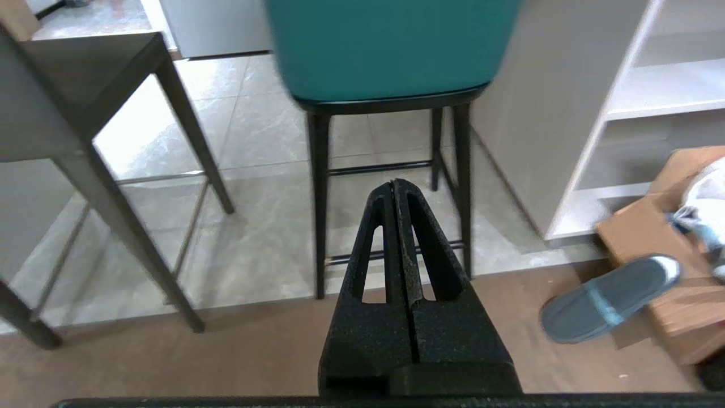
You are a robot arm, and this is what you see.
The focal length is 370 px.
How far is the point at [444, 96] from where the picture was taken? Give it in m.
Its depth is about 0.589 metres.
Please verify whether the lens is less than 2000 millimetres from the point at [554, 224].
yes
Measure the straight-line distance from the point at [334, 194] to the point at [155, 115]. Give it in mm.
It comes to 1030 millimetres.
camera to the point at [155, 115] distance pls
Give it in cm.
Maybe 166.9 centimetres.
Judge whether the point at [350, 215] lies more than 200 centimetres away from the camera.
no
